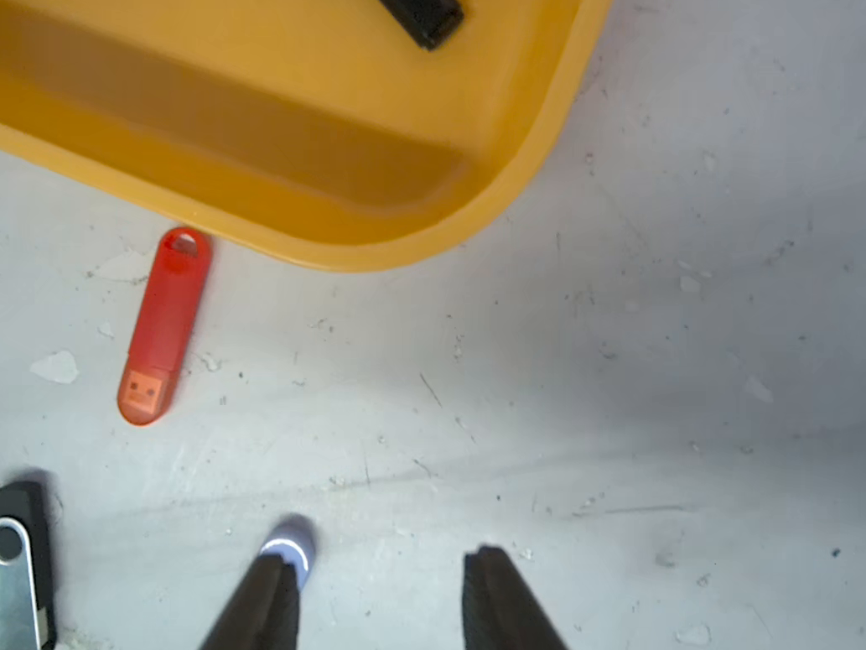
1. how far is the orange-red drive away from the gripper tips
~12.3 centimeters
